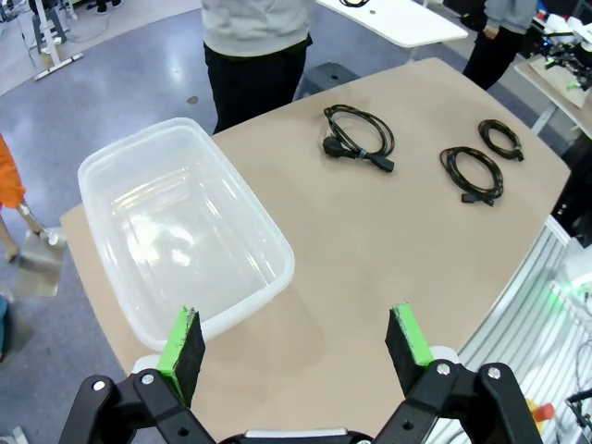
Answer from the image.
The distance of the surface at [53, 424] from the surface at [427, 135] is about 1.718 metres.
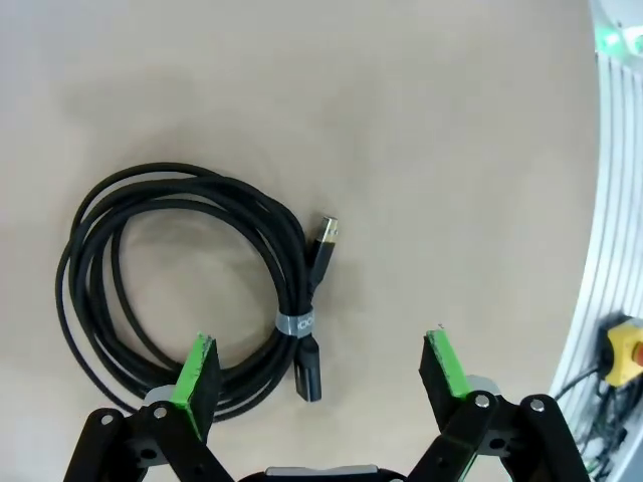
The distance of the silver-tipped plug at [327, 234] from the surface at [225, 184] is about 0.055 metres.
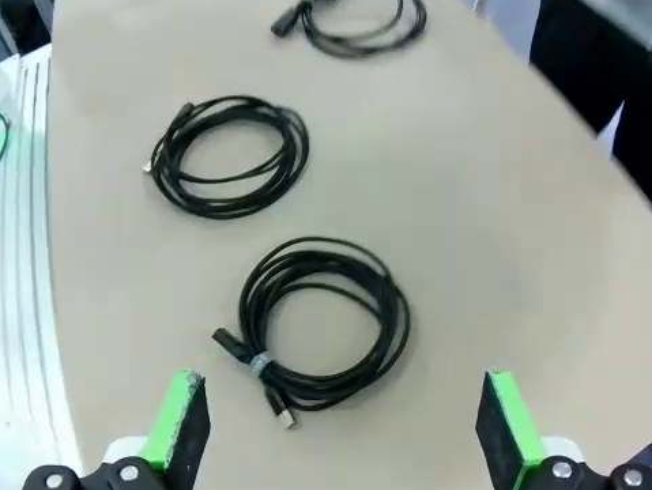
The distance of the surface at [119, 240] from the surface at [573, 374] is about 0.440 metres.
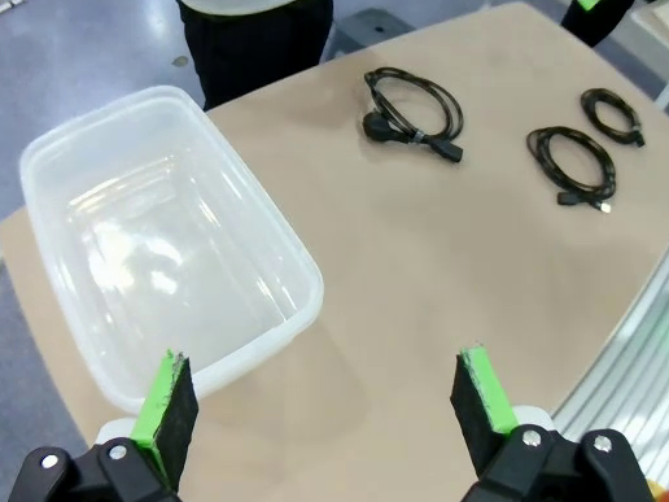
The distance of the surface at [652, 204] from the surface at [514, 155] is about 0.280 metres.
